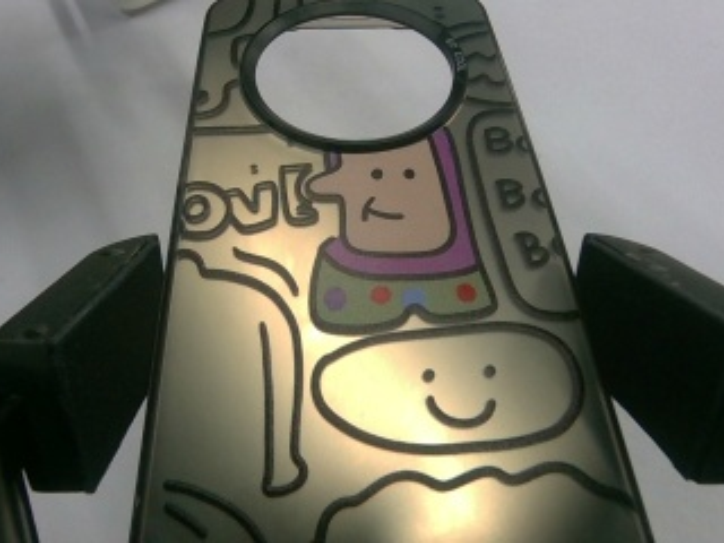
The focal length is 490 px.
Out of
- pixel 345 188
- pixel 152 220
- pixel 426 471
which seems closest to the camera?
pixel 426 471

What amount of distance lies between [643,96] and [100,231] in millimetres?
269

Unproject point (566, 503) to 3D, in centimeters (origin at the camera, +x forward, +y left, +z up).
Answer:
(6.6, -2.7, -3.1)

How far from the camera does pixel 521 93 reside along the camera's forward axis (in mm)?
251

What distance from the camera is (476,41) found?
4.61 inches

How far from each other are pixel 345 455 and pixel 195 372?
0.085 ft

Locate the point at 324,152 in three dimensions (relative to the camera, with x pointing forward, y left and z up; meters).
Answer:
(0.094, 0.007, 0.023)

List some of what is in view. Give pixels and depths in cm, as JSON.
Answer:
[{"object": "phone case", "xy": [388, 340], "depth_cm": 7.7}]

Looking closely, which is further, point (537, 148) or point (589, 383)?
point (537, 148)

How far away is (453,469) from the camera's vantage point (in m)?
0.067

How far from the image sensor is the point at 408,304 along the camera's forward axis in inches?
3.14

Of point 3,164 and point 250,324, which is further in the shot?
point 3,164

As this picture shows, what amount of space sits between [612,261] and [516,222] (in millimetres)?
16

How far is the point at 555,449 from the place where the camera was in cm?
7.0

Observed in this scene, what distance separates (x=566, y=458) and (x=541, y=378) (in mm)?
11

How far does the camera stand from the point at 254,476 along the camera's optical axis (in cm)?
6.6

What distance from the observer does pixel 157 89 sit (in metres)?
0.278

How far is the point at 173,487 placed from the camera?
66mm
